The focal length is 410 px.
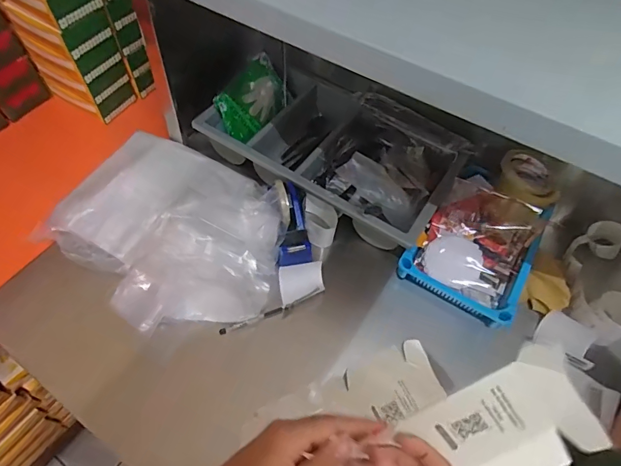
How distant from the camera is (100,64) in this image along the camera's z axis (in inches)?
34.12

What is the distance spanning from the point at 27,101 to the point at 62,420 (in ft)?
2.82

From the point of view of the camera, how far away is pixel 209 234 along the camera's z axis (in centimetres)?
69.0

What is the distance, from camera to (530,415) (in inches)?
15.06

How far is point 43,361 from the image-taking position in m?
0.76

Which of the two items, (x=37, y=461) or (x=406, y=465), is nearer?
(x=406, y=465)

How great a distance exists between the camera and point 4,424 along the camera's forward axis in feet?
2.91

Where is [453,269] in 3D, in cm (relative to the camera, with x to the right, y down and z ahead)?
(24.9, 6.5, 73.9)

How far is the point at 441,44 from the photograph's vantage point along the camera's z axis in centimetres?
105.7

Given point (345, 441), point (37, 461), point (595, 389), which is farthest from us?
point (37, 461)

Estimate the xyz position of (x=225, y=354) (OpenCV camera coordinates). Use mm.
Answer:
(-201, 285, 944)

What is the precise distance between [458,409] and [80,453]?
51.56 inches

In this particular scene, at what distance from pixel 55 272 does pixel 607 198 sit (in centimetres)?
113.2

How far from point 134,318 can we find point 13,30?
2.373 feet

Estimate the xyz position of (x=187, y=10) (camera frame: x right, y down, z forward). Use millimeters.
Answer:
(-223, -400, 720)

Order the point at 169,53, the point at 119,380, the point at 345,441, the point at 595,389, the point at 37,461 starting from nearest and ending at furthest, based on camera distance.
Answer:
the point at 345,441
the point at 595,389
the point at 169,53
the point at 119,380
the point at 37,461

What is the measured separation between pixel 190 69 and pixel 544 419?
79.5cm

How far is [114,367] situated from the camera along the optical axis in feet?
2.74

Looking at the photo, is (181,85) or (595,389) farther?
(181,85)

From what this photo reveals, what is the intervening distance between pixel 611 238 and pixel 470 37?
1.883ft

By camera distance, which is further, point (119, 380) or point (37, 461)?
point (37, 461)

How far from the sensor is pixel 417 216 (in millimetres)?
747

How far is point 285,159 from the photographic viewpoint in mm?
890
